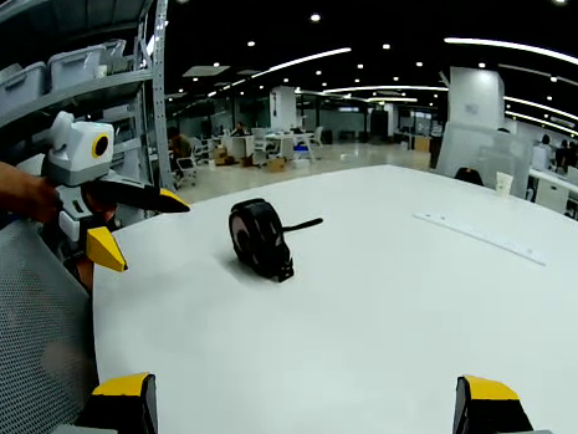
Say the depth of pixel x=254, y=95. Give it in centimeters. I'd say 569.1 centimeters.
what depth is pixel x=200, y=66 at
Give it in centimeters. It's about 467.9 centimeters away.
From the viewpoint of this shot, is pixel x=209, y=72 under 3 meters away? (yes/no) no
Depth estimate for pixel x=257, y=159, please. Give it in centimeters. It's 507.8 centimeters away.
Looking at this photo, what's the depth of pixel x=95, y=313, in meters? 0.258 meters from the camera.
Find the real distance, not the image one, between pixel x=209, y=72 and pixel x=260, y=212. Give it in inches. 235.7 inches
